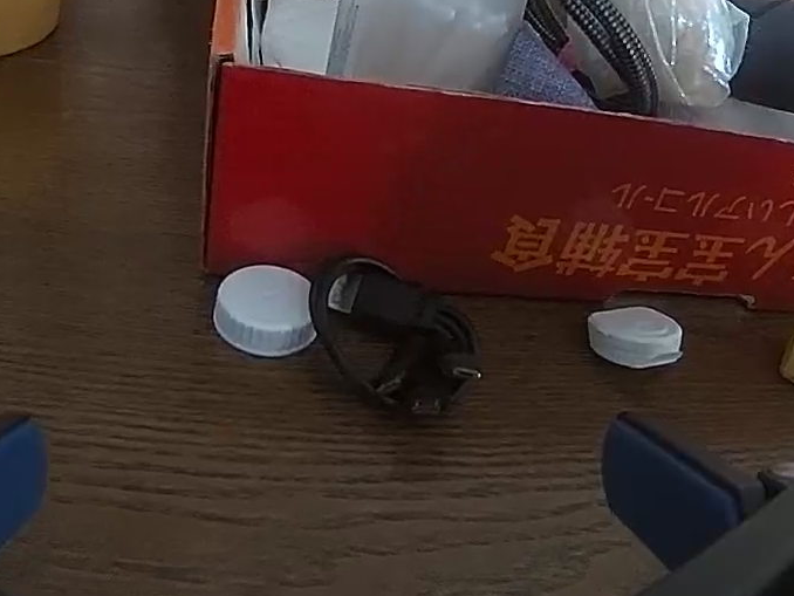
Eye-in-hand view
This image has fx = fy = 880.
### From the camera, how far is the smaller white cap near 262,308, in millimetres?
239mm.

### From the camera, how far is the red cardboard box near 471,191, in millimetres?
246mm.

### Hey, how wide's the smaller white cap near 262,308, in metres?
About 0.026m across.

